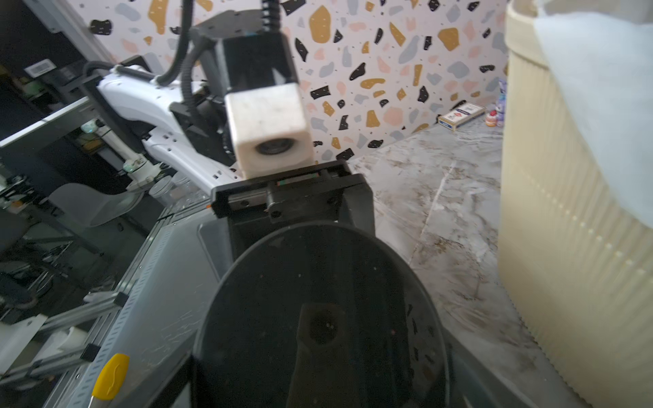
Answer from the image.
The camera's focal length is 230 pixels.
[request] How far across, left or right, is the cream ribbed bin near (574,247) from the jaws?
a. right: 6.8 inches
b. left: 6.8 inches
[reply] a
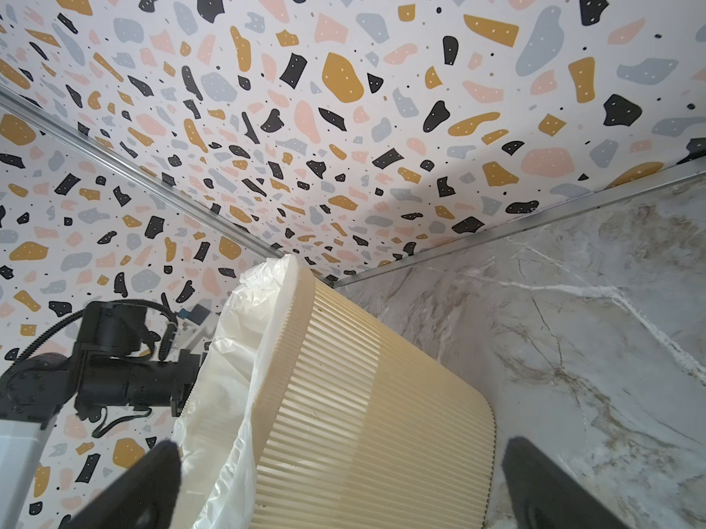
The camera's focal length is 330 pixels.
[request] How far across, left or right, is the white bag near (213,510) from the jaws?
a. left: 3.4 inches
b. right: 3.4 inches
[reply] a
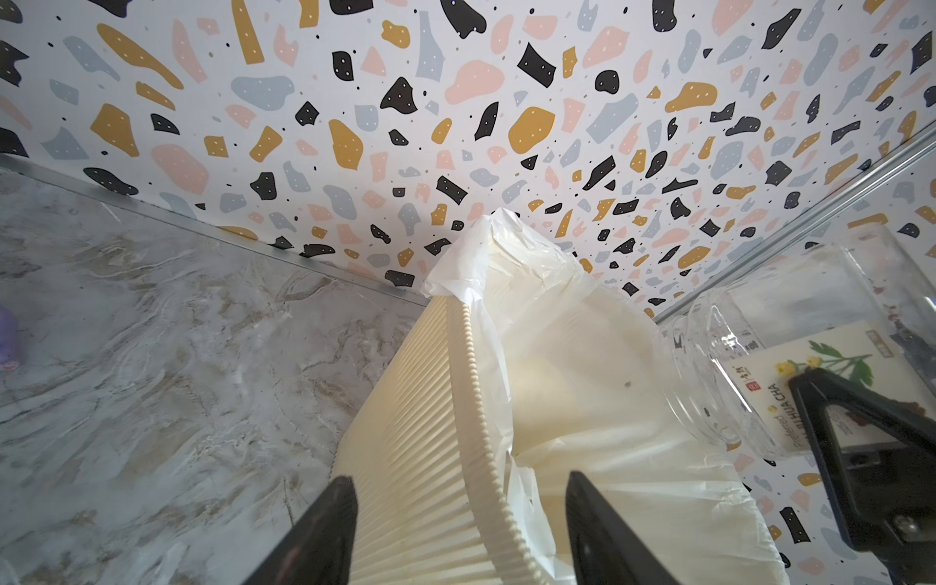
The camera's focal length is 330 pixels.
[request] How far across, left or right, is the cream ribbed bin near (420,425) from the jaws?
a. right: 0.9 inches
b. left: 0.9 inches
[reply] b
